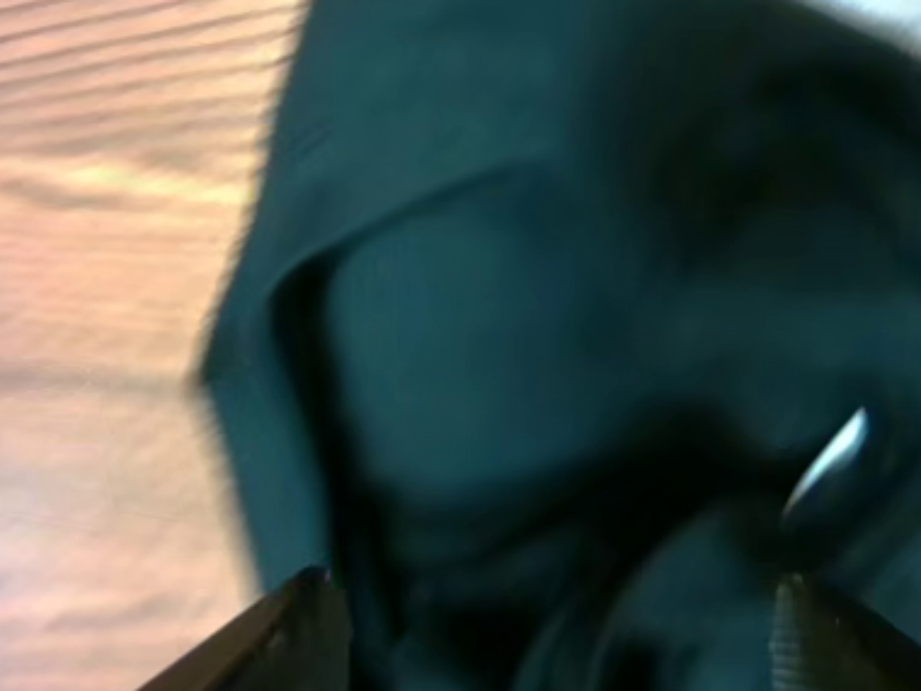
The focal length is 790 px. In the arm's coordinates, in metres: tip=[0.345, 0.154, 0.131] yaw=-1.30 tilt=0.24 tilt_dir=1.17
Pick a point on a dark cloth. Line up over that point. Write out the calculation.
Dark cloth: at (653, 229)
Going straight down, the gripper lands at: (649, 318)
Offset right in the picture ≈ 0.000 m
Offset up in the picture ≈ 0.025 m
Picture right, in the arm's axes = (cos(yaw), sin(yaw)) = (cos(-1.30), sin(-1.30)) = (0.267, -0.964)
Picture up, in the arm's axes = (-sin(yaw), cos(yaw)) = (0.964, 0.267)
Move = offset right · picture right + offset up · picture up = 0.000 · (0.267, -0.964) + 0.025 · (0.964, 0.267) = (0.024, 0.007) m
New position = tip + move = (0.345, 0.154) + (0.024, 0.007) = (0.369, 0.161) m
Distance to move = √(0.024² + 0.007²) = 0.025 m
Lined up before the move (within 0.02 m)? 0.025 ≥ 0.02, so no
